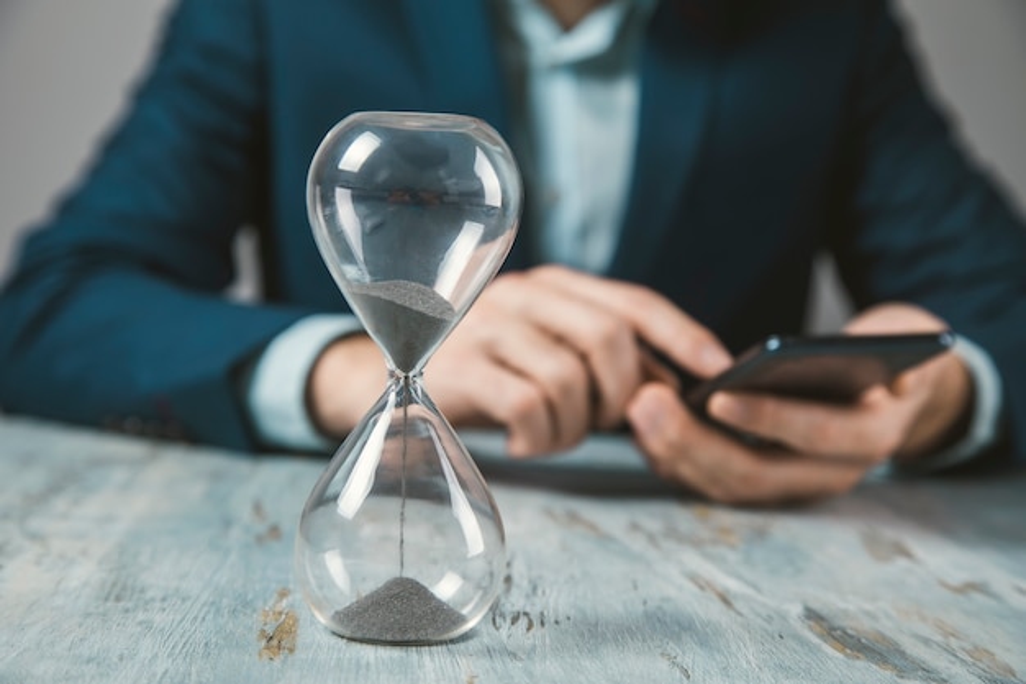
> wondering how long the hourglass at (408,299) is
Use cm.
15.7 cm
